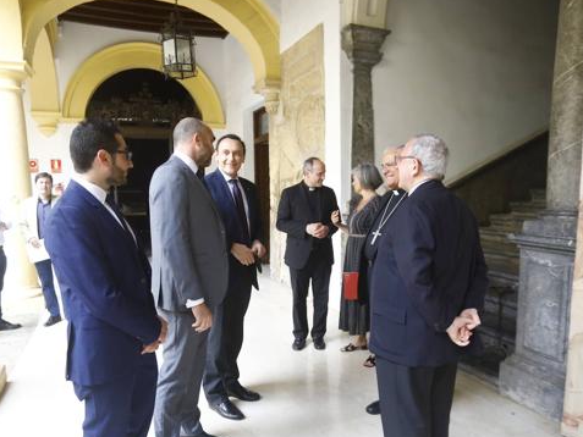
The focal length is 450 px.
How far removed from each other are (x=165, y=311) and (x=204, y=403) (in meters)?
1.18

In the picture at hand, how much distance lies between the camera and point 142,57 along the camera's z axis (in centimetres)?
951

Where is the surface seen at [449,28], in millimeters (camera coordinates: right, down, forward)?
(1766, -2129, 5191)

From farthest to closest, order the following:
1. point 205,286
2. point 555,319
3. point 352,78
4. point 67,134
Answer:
point 67,134 > point 352,78 > point 555,319 > point 205,286

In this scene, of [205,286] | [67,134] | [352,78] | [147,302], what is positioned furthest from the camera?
[67,134]

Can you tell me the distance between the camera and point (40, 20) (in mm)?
5956

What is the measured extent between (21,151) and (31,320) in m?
2.18

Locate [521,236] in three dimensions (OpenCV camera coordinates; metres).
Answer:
(1.47, 0.12, 2.92)

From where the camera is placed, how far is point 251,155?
918cm

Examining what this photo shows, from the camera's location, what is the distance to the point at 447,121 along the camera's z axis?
5.21 m

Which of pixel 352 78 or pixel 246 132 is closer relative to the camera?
pixel 352 78

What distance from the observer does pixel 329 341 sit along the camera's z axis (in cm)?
411

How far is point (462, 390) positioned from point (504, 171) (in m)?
3.26

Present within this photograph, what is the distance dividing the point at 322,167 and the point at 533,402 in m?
2.21

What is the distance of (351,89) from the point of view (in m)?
4.88

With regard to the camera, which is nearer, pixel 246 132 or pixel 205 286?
pixel 205 286

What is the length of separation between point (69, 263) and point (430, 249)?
1.28m

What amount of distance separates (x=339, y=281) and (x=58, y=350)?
2.90 meters

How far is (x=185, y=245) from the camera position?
2006mm

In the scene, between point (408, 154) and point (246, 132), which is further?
point (246, 132)

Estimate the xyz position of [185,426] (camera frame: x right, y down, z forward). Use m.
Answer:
(-0.58, 1.13, 2.40)

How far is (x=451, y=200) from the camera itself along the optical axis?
181 cm

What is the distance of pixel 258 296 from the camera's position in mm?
5977
